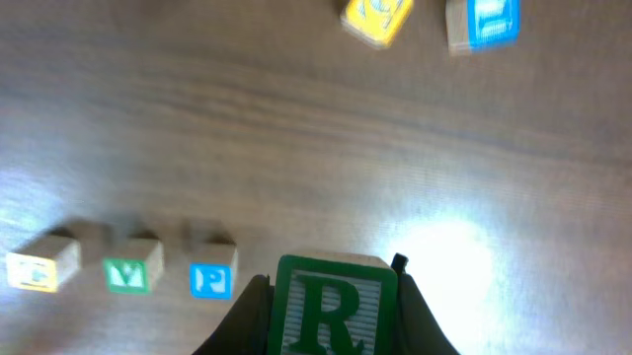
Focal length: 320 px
How far back from the lens is pixel (210,189)?
(A) 25 centimetres
(B) 12 centimetres
(C) 17 centimetres
(D) 8 centimetres

(A) 25 centimetres

closest to cam between pixel (600,332) and pixel (554,135)?
(A) pixel (600,332)
(B) pixel (554,135)

(B) pixel (554,135)

the depth at pixel (459,97)?
(A) 11 centimetres
(B) 7 centimetres
(C) 16 centimetres
(D) 23 centimetres

(D) 23 centimetres

Estimate, in the real 3D scene, the distance from pixel (554,135) to pixel (459,97).
(A) 9 centimetres
(B) 12 centimetres
(C) 24 centimetres
(D) 17 centimetres

(A) 9 centimetres

Find the depth of pixel (104,243).
(A) 40 centimetres
(B) 61 centimetres
(C) 26 centimetres

(C) 26 centimetres

What's the depth of pixel (606,42) in this frame?
(A) 14 centimetres
(B) 36 centimetres
(C) 23 centimetres

(C) 23 centimetres

Could you estimate how far pixel (591,196) is from the camera?
(A) 101 centimetres
(B) 52 centimetres
(C) 195 centimetres
(D) 27 centimetres

(D) 27 centimetres

